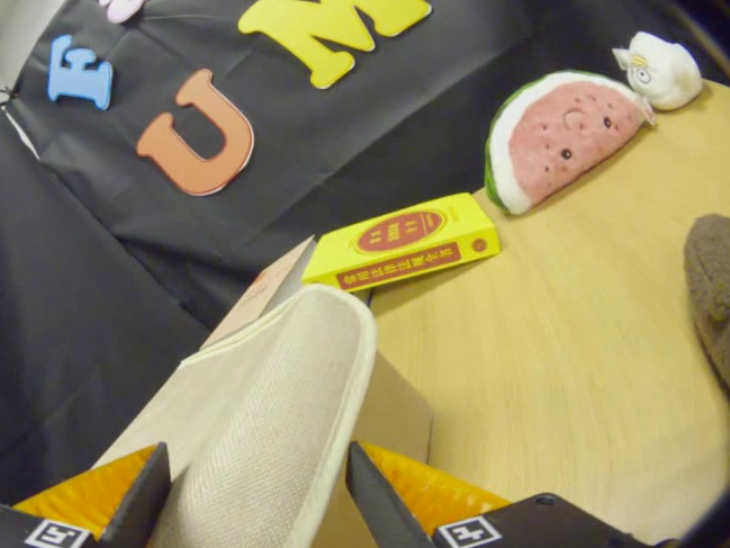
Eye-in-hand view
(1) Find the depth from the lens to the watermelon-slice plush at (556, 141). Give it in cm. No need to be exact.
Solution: approximately 40 cm
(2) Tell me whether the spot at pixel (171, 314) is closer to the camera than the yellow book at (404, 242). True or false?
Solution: false
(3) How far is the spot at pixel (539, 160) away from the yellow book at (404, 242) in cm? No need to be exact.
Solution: approximately 23 cm
